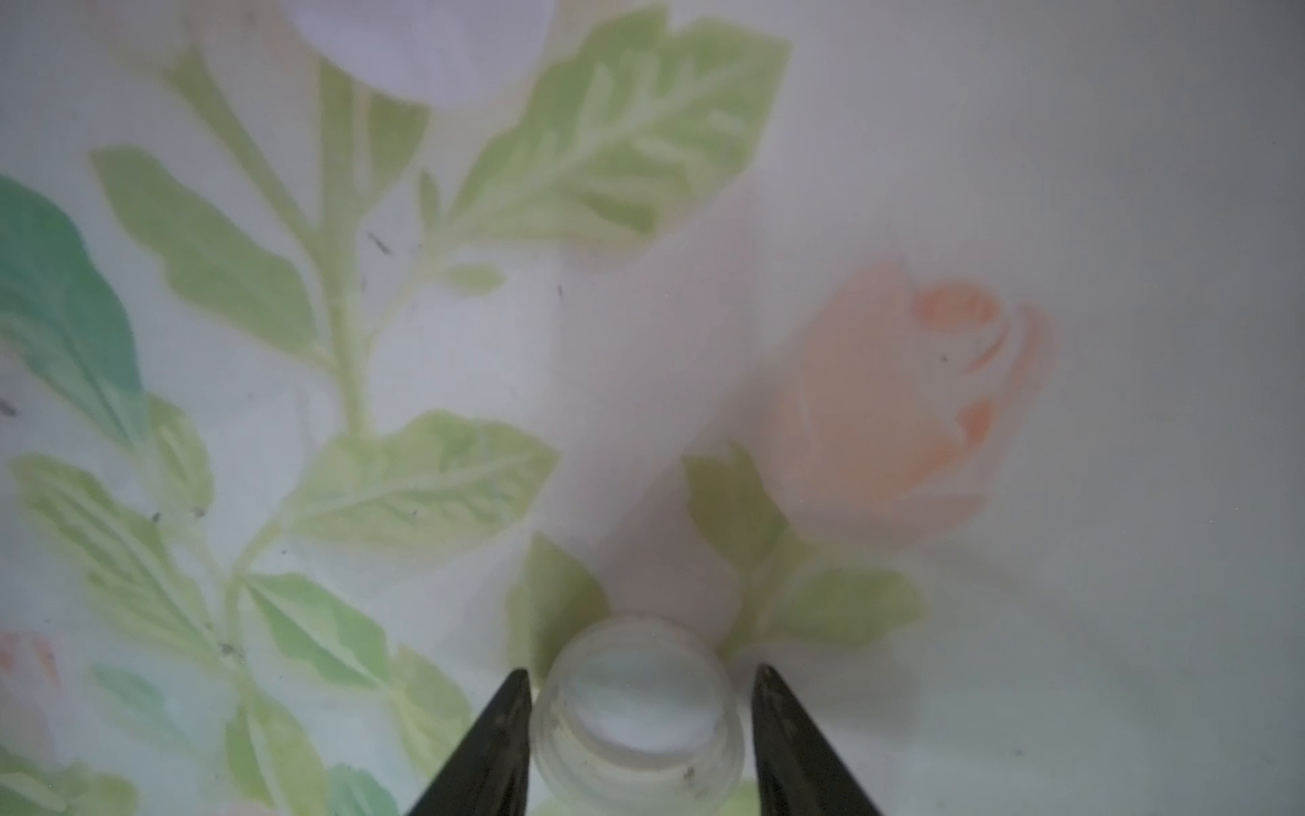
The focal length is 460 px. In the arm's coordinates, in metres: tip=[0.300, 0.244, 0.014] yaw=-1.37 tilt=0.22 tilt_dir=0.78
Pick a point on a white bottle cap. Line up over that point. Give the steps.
White bottle cap: pixel (638, 709)
Spot straight below the gripper: (643, 684)
Error right in the picture ≈ 0.000 m
Error up in the picture ≈ -0.007 m
Picture right, in the arm's axes = (cos(yaw), sin(yaw)) = (cos(-1.37), sin(-1.37)) = (0.199, -0.980)
Picture up, in the arm's axes = (-sin(yaw), cos(yaw)) = (0.980, 0.199)
Move = error right × picture right + error up × picture up = 0.000 × (0.199, -0.980) + (-0.007) × (0.980, 0.199) = (-0.007, -0.001) m
Goal = tip + move = (0.300, 0.244) + (-0.007, -0.001) = (0.293, 0.243) m
Length of the move = √((-0.007)² + (-0.001)²) = 0.007 m
Lined up before moving (within 0.02 m)? 0.007 < 0.02, so yes
